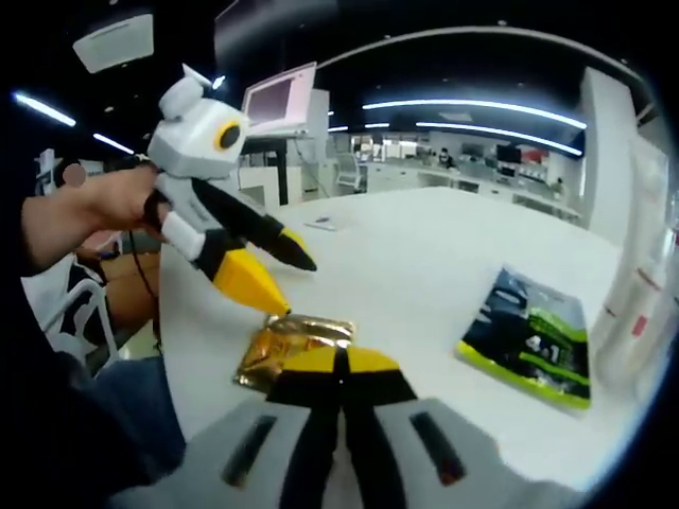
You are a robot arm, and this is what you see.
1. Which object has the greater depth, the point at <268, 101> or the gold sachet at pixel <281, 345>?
It would be the point at <268, 101>.
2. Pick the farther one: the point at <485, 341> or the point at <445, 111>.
The point at <445, 111>.
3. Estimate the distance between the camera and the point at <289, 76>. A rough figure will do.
55 cm.
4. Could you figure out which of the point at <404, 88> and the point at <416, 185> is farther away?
The point at <404, 88> is the more distant one.
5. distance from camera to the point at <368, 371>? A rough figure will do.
Roughly 8 cm.
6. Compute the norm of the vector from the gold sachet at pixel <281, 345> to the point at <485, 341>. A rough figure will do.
I'd say 13 cm.
